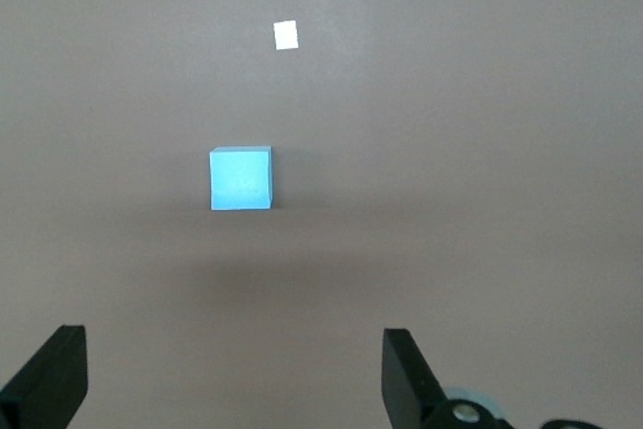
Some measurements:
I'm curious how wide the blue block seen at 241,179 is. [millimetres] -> That'd be about 63 mm.
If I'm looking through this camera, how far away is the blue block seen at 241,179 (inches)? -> The depth is 20.1 in.
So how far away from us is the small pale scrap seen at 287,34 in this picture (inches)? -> Approximately 21.8 in.
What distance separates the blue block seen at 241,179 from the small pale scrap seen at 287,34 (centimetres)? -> Just about 17.0 cm.
